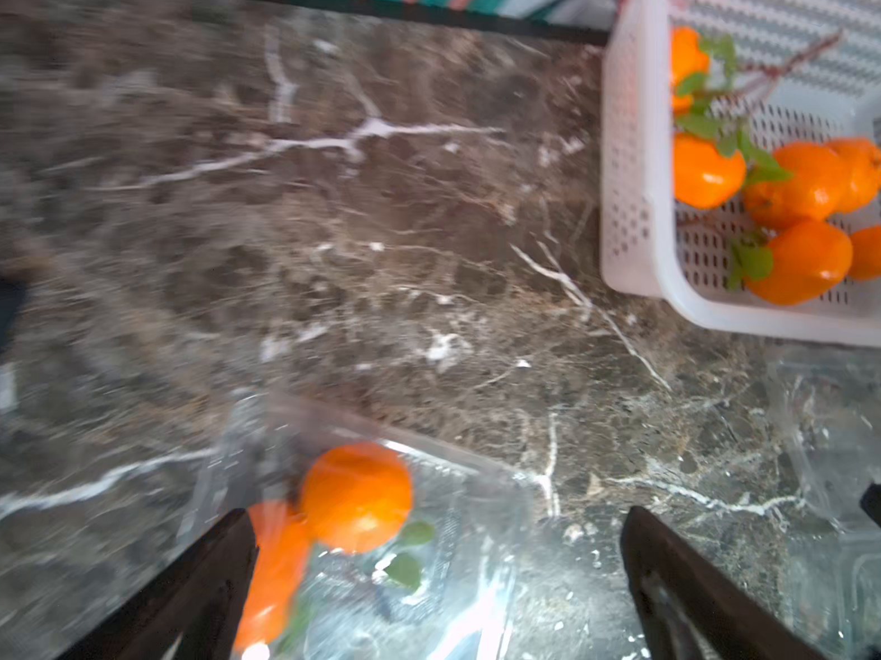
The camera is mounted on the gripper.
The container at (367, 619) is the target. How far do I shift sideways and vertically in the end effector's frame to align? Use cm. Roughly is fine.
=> Go 4 cm to the left and 19 cm down.
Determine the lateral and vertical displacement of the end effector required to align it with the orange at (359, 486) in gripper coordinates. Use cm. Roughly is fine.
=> To center the orange at (359, 486) on the tool axis, the gripper moves 4 cm to the left and 8 cm down.
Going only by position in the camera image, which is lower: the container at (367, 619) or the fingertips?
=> In the camera image, the container at (367, 619) appears lower than the fingertips.
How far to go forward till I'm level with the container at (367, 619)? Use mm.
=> Around 73 mm forward.
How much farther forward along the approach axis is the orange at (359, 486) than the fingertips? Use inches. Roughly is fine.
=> It's 3 in.
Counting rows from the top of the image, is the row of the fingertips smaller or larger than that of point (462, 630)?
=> The row number is smaller for the fingertips.
